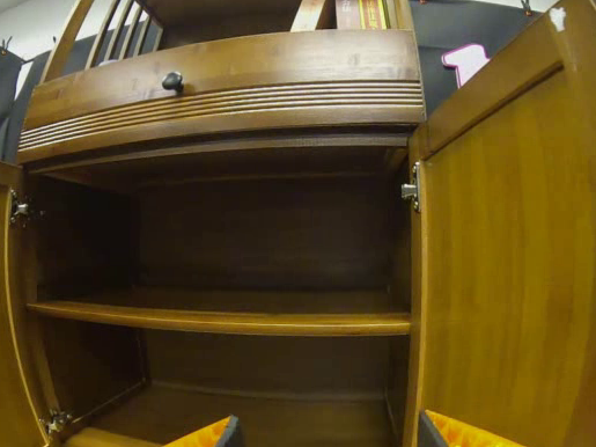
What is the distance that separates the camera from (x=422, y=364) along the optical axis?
0.377 metres

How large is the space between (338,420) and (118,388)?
18.87 inches

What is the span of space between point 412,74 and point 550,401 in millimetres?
430

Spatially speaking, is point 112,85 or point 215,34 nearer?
point 112,85

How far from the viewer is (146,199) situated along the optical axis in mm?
807

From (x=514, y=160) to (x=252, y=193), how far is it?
645 mm

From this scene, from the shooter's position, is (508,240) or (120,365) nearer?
(508,240)

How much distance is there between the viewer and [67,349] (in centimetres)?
53.9

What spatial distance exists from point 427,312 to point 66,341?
596mm

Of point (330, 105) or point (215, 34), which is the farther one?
point (215, 34)

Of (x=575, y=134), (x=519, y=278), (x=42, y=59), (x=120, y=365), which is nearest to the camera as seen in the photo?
(x=575, y=134)

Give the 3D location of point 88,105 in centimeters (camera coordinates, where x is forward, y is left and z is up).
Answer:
(45.5, 30.5, 19.8)

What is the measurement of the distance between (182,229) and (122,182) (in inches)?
7.37

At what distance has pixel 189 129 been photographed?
43.4cm

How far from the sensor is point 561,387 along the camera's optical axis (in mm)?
128

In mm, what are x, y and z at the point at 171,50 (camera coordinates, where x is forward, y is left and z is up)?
(450, 179, 278)

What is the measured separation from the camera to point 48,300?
1.670 feet

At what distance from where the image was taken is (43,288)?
1.665ft

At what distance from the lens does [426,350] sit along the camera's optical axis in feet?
1.229

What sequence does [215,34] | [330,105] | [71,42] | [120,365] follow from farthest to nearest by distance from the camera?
[215,34], [120,365], [71,42], [330,105]

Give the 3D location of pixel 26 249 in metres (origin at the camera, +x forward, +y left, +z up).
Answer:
(0.476, 0.436, -0.038)

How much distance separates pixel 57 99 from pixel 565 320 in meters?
0.662

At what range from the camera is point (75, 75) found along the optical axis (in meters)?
0.464
